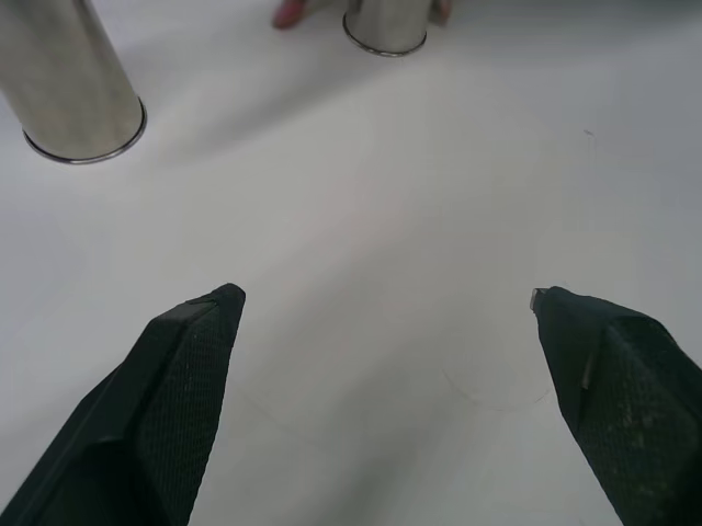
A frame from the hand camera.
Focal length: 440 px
| farther from lens, point (644, 432) or point (355, 460) | Point (355, 460) |
| extra depth of point (27, 124) over point (627, 341) | 14.4 cm |
| point (128, 139) farther than point (215, 313) by | 14.6 cm |
| point (588, 130) z distance from camera | 27.8 cm |
